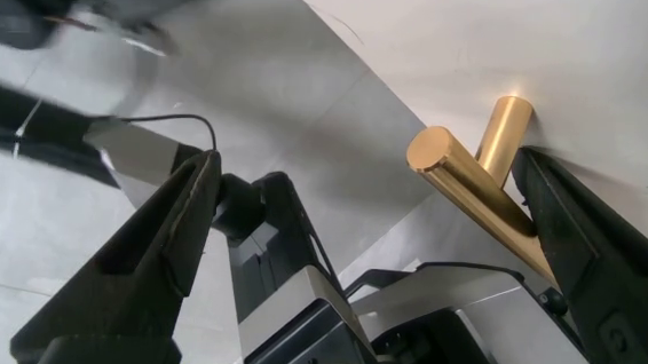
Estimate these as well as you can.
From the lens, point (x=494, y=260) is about 77.1 centimetres away.
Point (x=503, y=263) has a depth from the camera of 75.2 centimetres.
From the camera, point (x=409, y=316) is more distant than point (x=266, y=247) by 10.5 centimetres.
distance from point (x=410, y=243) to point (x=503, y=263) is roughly 26.1 centimetres
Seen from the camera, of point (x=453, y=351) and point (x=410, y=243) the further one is point (x=410, y=243).
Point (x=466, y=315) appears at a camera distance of 69.5 centimetres.
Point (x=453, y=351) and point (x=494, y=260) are 20.5 centimetres apart.
